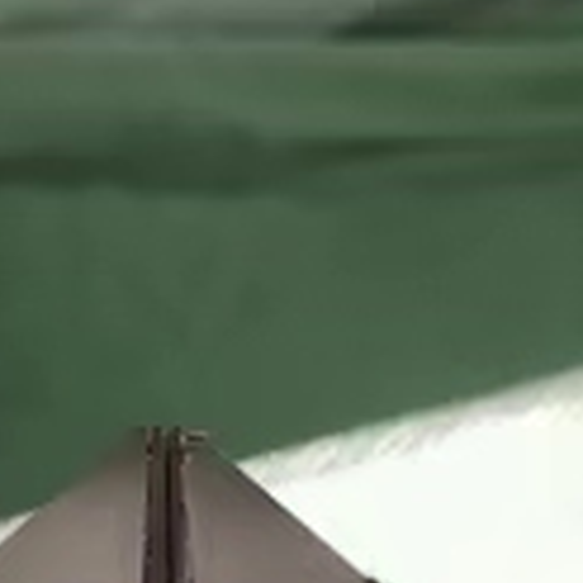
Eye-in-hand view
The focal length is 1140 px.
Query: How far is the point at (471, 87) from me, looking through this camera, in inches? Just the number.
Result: 16.8
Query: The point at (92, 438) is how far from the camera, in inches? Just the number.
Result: 13.1
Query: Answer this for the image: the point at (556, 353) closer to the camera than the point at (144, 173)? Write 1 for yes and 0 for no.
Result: 0
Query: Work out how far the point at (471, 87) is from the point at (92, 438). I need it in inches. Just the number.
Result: 7.7
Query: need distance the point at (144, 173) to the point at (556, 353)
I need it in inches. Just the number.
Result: 6.9
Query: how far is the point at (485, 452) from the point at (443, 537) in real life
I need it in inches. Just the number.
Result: 1.4
